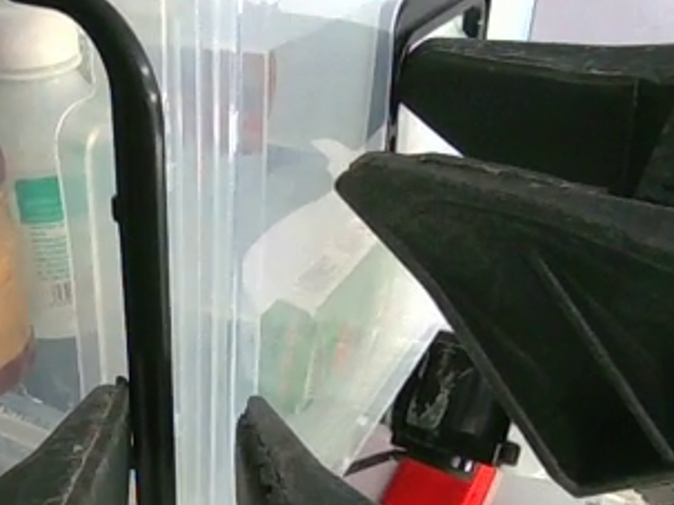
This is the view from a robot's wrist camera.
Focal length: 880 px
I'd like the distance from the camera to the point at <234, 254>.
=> 143 mm
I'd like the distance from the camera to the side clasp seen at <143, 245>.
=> 127 mm
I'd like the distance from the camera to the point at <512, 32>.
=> 289 mm
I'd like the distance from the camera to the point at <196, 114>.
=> 131 mm
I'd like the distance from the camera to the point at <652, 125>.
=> 188 mm
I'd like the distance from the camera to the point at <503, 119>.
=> 195 mm
